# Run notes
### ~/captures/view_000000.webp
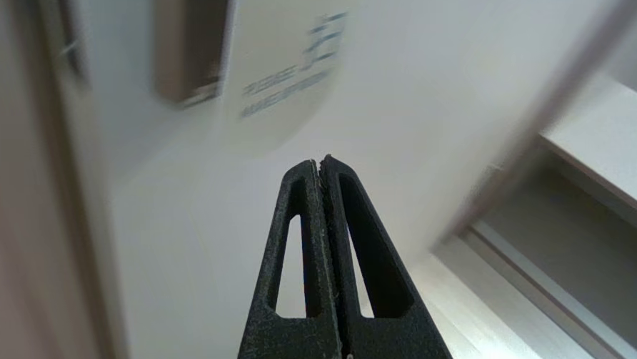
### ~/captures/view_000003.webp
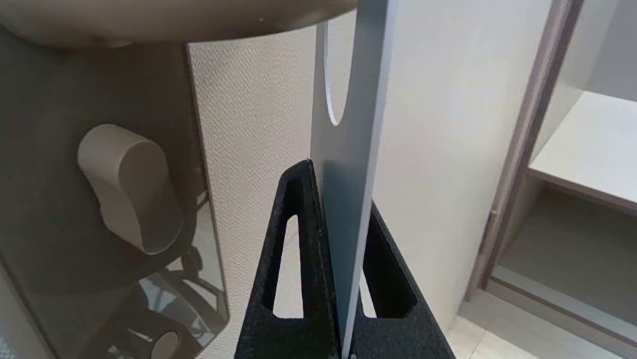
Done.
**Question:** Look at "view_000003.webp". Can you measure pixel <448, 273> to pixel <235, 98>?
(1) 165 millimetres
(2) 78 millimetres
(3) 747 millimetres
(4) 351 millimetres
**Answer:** 3

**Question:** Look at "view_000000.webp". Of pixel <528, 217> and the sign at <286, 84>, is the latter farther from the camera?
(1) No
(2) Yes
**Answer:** 1

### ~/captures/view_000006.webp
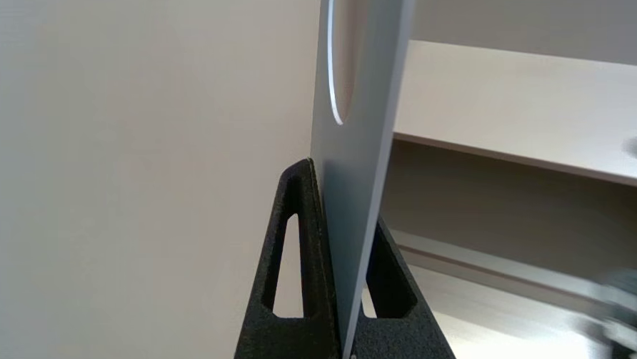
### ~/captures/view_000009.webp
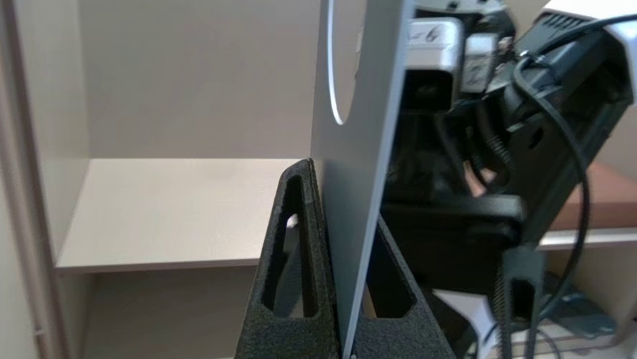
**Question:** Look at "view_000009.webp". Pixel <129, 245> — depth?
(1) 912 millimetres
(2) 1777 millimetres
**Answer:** 1

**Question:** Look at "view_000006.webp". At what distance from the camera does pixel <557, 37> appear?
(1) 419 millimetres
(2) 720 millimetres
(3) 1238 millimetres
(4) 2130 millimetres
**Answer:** 3

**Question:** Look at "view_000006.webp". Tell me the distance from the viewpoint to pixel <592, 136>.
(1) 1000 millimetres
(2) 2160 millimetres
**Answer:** 1

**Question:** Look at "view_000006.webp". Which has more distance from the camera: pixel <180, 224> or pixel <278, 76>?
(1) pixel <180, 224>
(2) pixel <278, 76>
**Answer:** 2

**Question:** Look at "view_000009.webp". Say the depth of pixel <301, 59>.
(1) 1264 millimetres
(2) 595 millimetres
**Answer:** 1

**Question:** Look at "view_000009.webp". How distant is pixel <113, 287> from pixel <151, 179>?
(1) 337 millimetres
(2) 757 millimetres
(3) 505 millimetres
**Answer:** 1

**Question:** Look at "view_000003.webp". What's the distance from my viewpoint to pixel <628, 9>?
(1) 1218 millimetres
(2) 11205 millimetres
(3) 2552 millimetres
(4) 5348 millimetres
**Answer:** 1

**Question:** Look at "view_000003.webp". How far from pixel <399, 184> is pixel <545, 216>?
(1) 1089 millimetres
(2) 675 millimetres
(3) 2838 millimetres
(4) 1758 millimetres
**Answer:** 1

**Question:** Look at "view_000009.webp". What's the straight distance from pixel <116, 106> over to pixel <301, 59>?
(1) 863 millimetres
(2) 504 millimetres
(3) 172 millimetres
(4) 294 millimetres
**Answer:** 2

